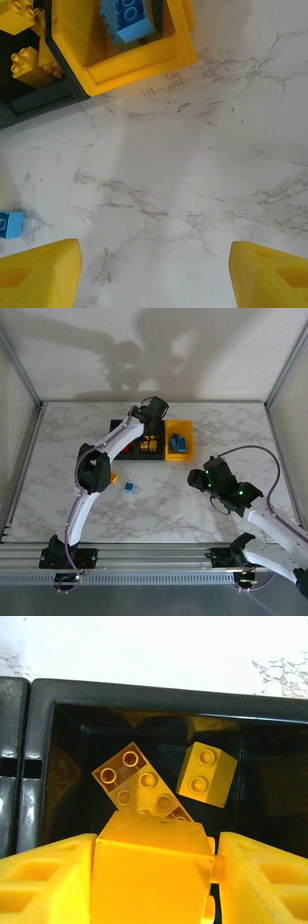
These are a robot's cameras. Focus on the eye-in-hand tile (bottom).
Relative to my fingertips, how far to the side is the yellow brick at x=149, y=878?

Left by 2 millimetres.

